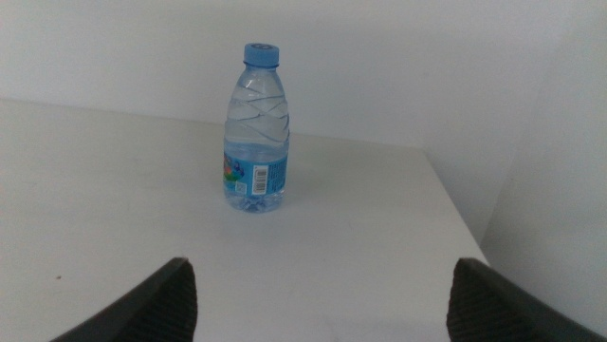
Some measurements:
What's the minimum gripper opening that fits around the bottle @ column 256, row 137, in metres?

0.06 metres

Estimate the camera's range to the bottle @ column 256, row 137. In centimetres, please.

42 centimetres

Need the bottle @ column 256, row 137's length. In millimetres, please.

170 millimetres

